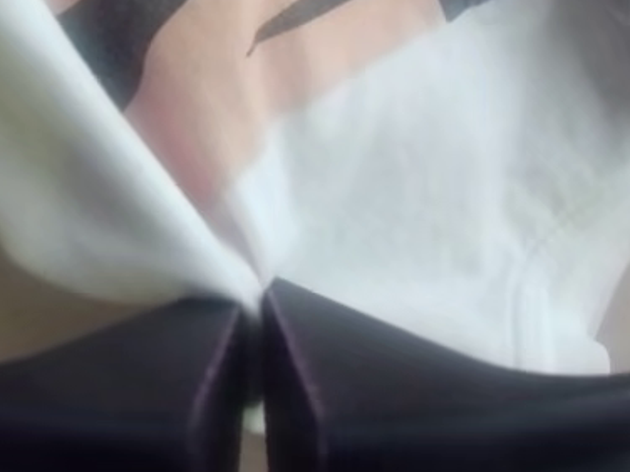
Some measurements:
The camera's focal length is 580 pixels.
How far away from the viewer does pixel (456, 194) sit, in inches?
approx. 6.0 inches
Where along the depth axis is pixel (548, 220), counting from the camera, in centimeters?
approx. 16.1 centimeters
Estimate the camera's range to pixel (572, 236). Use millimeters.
approx. 163 millimeters
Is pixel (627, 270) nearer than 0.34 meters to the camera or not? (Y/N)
Y
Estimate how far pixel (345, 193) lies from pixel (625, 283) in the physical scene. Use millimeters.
approx. 111 millimeters
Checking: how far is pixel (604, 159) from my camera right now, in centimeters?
approx. 16.1 centimeters
